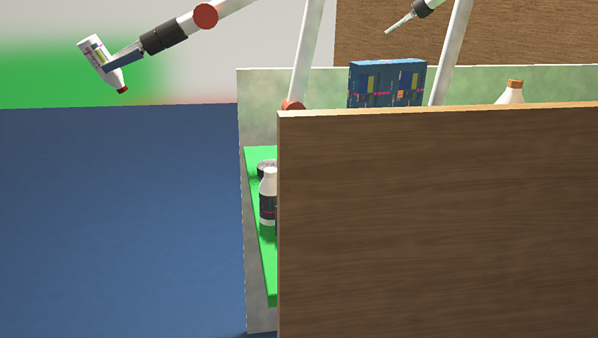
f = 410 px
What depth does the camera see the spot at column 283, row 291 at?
45.0cm
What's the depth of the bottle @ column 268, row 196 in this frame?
89.2cm
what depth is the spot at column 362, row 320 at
48.8cm
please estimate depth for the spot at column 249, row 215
159.4cm
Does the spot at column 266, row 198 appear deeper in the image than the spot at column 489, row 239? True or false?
true
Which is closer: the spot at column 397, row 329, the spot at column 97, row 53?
the spot at column 397, row 329
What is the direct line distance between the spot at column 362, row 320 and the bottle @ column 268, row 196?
44.4cm
